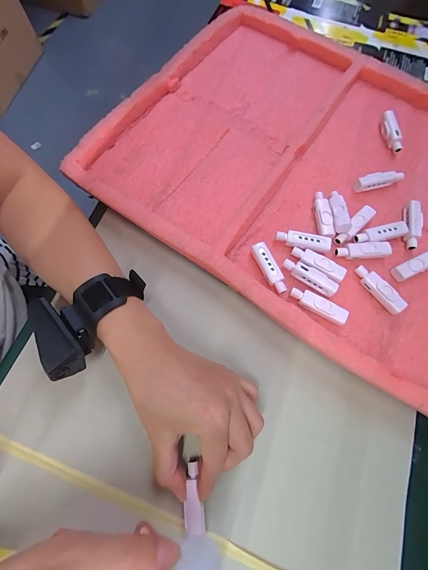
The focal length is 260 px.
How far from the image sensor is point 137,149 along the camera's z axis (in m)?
0.322

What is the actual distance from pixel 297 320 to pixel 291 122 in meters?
0.265

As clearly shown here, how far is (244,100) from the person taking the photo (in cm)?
34.4

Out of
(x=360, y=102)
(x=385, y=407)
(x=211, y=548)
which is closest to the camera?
(x=211, y=548)

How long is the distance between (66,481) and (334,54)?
596 millimetres

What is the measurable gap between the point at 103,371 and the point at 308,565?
234mm

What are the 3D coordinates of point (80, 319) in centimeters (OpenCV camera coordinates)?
(-11.5, 3.0, 22.8)

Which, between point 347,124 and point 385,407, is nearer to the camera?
point 385,407

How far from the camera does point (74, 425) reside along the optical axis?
0.242 meters

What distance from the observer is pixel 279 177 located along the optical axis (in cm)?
29.9

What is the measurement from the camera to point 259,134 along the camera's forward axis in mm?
340

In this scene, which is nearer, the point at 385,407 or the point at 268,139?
the point at 385,407

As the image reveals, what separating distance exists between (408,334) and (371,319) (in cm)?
3.7

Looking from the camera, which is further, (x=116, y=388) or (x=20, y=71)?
(x=20, y=71)

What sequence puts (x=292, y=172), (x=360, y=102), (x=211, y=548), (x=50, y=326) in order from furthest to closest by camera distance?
(x=360, y=102) > (x=292, y=172) > (x=50, y=326) > (x=211, y=548)

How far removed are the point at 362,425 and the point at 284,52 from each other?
1.619 ft

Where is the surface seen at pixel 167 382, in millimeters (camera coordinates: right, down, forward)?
(-34, 72, 196)

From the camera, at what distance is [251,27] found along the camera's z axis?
397mm

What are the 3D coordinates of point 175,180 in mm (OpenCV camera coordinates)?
(-45, -122, 310)

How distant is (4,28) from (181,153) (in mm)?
1586

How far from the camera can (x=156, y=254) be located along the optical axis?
298 mm

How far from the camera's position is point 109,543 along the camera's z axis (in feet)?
0.488

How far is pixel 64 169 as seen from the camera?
0.964ft
